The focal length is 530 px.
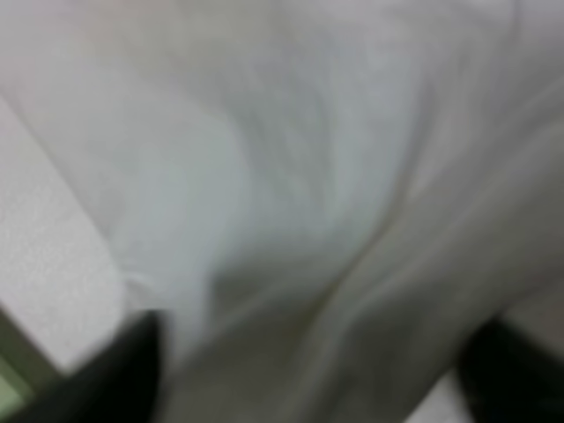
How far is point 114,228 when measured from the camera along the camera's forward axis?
18.5cm

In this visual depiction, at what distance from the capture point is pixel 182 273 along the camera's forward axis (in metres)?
0.187

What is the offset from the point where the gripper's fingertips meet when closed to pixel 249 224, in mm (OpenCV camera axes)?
(-17, -27, 64)

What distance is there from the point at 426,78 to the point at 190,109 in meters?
0.082

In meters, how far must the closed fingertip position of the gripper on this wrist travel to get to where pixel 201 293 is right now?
0.072

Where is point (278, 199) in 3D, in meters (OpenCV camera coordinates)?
(-0.003, -0.006, 0.186)

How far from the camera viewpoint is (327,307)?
0.192 meters

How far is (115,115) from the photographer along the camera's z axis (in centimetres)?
18.2

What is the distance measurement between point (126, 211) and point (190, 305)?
0.129 feet

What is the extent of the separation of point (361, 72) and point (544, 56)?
0.210ft

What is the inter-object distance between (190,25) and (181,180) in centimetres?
5.2

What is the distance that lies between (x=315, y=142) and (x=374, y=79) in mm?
29

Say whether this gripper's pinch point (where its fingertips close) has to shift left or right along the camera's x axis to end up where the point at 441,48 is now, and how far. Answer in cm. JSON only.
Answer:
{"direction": "right", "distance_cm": 5.0}

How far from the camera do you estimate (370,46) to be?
0.184 meters

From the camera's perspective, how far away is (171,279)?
18.7 centimetres

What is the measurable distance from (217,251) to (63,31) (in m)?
0.087

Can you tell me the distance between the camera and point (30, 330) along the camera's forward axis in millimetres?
180

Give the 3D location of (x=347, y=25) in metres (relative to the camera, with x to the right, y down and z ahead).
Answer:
(0.020, -0.064, 0.181)

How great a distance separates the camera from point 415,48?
7.28 inches

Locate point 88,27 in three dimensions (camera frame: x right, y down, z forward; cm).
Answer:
(-6.4, -6.1, 17.4)

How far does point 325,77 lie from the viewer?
0.603ft
